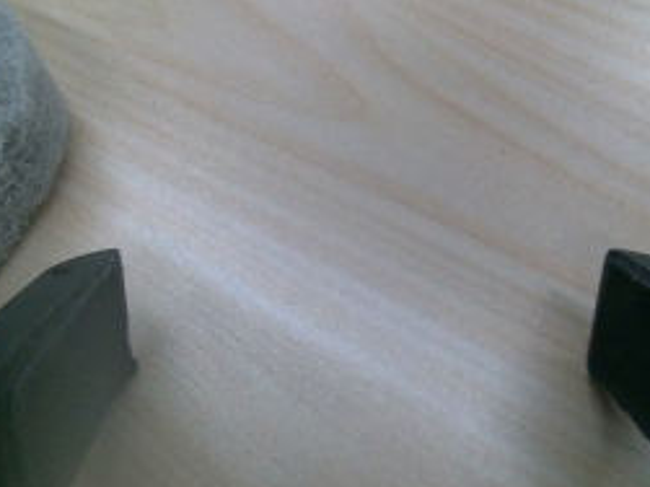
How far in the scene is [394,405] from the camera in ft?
0.326

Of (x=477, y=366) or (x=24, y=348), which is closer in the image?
(x=24, y=348)

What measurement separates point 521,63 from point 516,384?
7.4cm

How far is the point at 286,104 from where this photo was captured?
0.126 m

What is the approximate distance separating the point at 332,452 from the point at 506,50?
98 millimetres

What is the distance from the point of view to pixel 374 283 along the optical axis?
0.357ft

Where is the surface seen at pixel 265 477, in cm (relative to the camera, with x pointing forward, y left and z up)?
(9.4, 1.0, -3.9)

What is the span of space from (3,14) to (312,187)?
0.230ft

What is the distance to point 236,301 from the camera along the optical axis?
0.350ft

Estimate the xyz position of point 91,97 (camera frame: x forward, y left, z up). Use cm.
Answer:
(12.6, 5.3, 3.3)

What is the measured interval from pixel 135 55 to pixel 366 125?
5.7 centimetres

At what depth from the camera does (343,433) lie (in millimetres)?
97

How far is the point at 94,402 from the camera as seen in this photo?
7.7cm

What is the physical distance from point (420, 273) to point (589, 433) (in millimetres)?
40

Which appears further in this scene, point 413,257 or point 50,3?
point 50,3

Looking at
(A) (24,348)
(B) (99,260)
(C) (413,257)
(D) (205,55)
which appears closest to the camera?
(A) (24,348)

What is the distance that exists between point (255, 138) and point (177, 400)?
0.057 meters

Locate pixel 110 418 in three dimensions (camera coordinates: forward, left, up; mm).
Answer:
(97, 38, -31)

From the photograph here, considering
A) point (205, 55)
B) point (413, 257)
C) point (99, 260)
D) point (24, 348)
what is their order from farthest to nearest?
point (205, 55) → point (413, 257) → point (99, 260) → point (24, 348)

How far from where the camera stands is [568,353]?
104 millimetres

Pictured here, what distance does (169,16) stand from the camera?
13.7 cm

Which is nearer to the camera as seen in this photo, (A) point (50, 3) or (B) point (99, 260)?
(B) point (99, 260)

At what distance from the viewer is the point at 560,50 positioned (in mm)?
134
